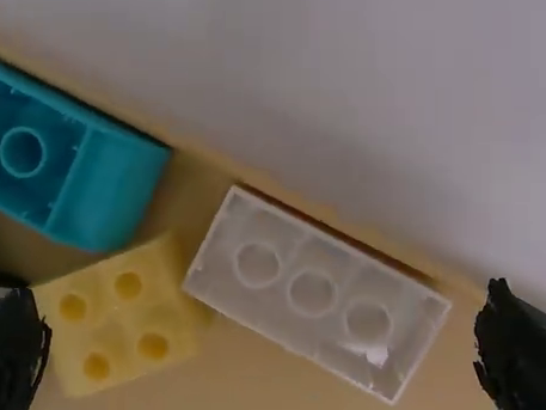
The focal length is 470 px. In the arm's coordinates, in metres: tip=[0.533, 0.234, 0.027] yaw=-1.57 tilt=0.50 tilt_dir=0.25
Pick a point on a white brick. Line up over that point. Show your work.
White brick: at (316, 292)
Where the gripper would land: (270, 281)
Offset right in the image ≈ 0.011 m
Offset up in the image ≈ -0.003 m
Image right, in the arm's axes = (cos(yaw), sin(yaw)) = (cos(-1.57), sin(-1.57)) = (0.001, -1.000)
Image up, in the arm's axes = (-sin(yaw), cos(yaw)) = (1.000, 0.001)
Move = offset right * image right + offset up * image up = 0.011 * (0.001, -1.000) + (-0.003) * (1.000, 0.001) = (-0.003, -0.011) m
Target = tip + move = (0.533, 0.234) + (-0.003, -0.011) = (0.530, 0.223) m
Distance to move = sqrt((-0.003)^2 + (-0.011)^2) = 0.011 m
Lined up to begin with (within 0.02 m)? 0.011 < 0.02, so yes
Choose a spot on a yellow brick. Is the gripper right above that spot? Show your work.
Yellow brick: at (114, 314)
Where the gripper would land: (270, 281)
Offset right in the image ≈ -0.040 m
Offset up in the image ≈ -0.008 m
Image right, in the arm's axes = (cos(yaw), sin(yaw)) = (cos(-1.57), sin(-1.57)) = (0.001, -1.000)
Image up, in the arm's axes = (-sin(yaw), cos(yaw)) = (1.000, 0.001)
Move = offset right * image right + offset up * image up = -0.040 * (0.001, -1.000) + (-0.008) * (1.000, 0.001) = (-0.008, 0.040) m
Target = tip + move = (0.533, 0.234) + (-0.008, 0.040) = (0.525, 0.274) m
Distance to move = sqrt((-0.008)^2 + 0.040^2) = 0.041 m
Lined up (within 0.02 m)? 0.041 >= 0.02, so no
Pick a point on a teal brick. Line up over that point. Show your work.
Teal brick: at (47, 158)
Where the gripper would land: (270, 281)
Offset right in the image ≈ -0.056 m
Offset up in the image ≈ 0.032 m
Image right, in the arm's axes = (cos(yaw), sin(yaw)) = (cos(-1.57), sin(-1.57)) = (0.001, -1.000)
Image up, in the arm's axes = (-sin(yaw), cos(yaw)) = (1.000, 0.001)
Move = offset right * image right + offset up * image up = -0.056 * (0.001, -1.000) + 0.032 * (1.000, 0.001) = (0.032, 0.056) m
Target = tip + move = (0.533, 0.234) + (0.032, 0.056) = (0.565, 0.290) m
Distance to move = sqrt(0.032^2 + 0.056^2) = 0.064 m
Lined up to begin with (within 0.02 m)? 0.064 >= 0.02, so no
